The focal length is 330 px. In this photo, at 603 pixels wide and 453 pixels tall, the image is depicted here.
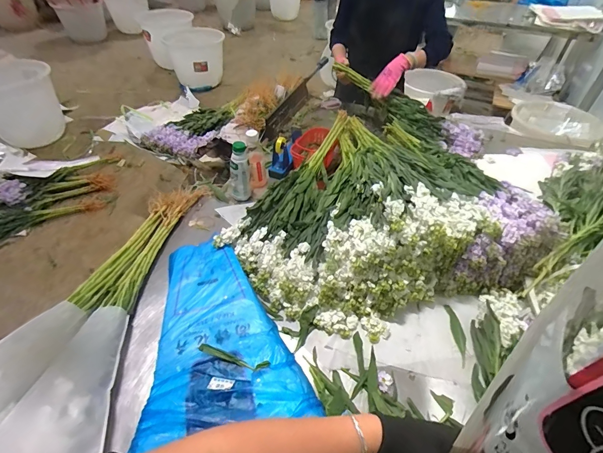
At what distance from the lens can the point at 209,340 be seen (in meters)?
0.699

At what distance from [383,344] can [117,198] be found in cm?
214.5

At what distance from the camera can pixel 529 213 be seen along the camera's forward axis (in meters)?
0.799

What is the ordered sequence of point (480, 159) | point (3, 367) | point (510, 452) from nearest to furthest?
point (510, 452), point (3, 367), point (480, 159)

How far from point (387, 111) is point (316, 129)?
314mm

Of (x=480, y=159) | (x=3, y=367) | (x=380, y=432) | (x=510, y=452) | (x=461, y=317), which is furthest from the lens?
(x=480, y=159)

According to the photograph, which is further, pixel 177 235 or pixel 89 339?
pixel 177 235

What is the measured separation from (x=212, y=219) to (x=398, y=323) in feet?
2.103

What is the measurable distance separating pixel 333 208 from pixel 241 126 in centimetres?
76.6

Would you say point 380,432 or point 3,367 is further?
point 3,367

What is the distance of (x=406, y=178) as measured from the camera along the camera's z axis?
81.9 cm

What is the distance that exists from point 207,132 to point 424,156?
1094 mm

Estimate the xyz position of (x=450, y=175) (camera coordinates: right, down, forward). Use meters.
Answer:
(0.438, -0.148, 0.961)

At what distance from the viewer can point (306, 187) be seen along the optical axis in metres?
1.002

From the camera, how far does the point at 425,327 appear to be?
0.804 meters

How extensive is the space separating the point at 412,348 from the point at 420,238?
26.1 cm

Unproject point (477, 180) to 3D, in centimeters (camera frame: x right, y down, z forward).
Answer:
(48.9, -12.8, 90.9)

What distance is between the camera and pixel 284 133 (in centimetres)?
141.6

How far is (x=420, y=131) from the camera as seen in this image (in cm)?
132.6

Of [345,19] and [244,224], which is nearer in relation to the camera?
[244,224]

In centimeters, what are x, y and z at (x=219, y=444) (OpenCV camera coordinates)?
(-8.7, 22.8, 34.3)

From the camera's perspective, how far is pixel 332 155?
49.41 inches

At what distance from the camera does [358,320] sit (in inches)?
31.23
